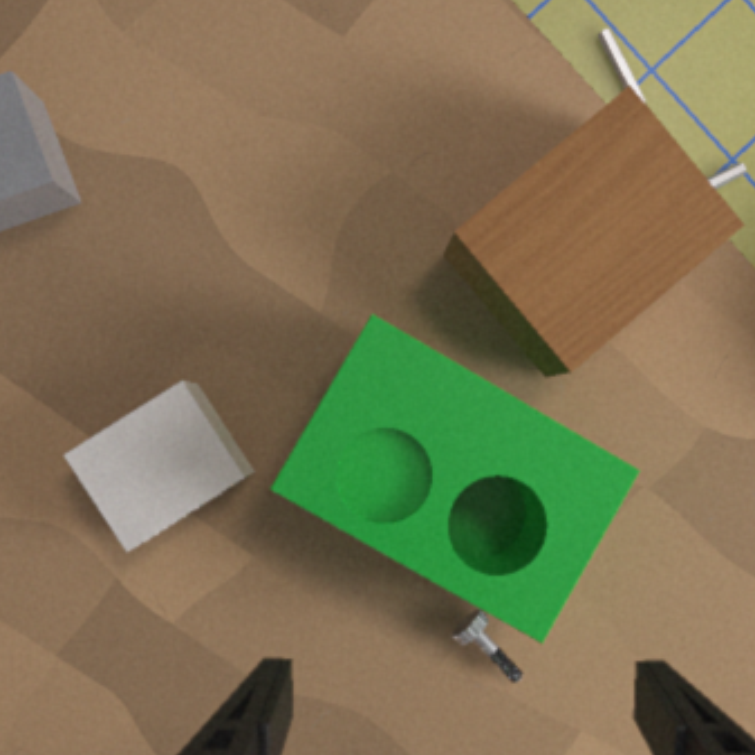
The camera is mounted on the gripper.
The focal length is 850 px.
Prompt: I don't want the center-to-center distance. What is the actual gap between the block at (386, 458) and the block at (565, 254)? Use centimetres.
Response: Approximately 1.8 cm.

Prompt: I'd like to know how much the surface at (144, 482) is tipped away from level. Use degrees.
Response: Approximately 0°.

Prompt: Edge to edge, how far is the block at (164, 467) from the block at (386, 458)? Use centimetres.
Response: Approximately 1.2 cm.

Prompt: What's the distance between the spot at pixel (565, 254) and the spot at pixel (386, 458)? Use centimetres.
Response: Approximately 9.2 cm.

